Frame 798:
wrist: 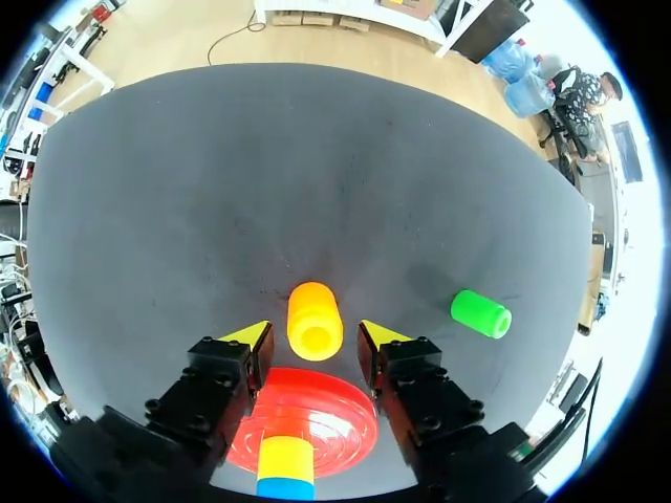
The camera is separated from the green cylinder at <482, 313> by 12.4 cm.
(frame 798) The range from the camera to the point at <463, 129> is 15.2 cm.
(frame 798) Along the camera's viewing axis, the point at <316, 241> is 14.8 cm out.
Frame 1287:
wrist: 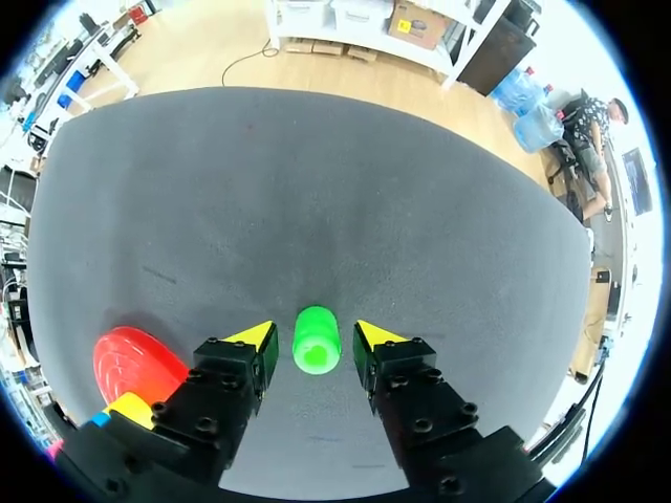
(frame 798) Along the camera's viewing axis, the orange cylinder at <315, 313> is 10.2 cm out.
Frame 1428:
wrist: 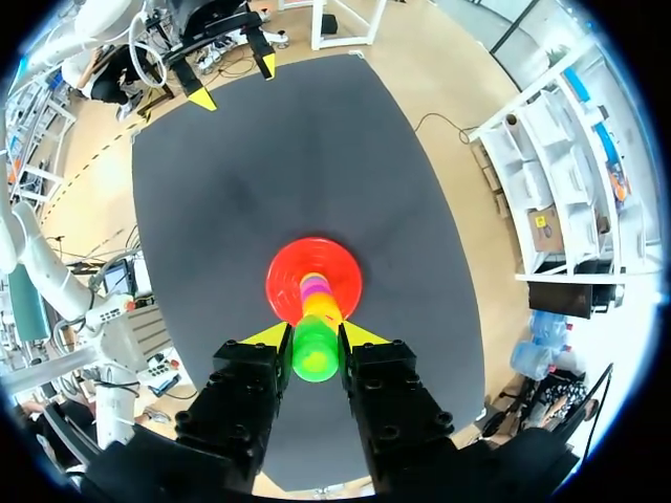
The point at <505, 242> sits 118.8 cm from the camera.
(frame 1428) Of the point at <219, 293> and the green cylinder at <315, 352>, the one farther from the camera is the point at <219, 293>.
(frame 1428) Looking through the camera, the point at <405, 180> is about 42.9 cm away.
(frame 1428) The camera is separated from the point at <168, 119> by 40.5 cm.
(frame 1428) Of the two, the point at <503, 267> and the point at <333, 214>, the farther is the point at <503, 267>.
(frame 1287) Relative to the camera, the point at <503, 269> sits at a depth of 15.5 cm.
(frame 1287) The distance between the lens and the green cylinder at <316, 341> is 9.6 cm.
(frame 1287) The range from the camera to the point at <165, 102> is 16.2 cm.
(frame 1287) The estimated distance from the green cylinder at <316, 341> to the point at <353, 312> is 5.8 cm.
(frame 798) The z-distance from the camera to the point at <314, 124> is 14.3 cm.
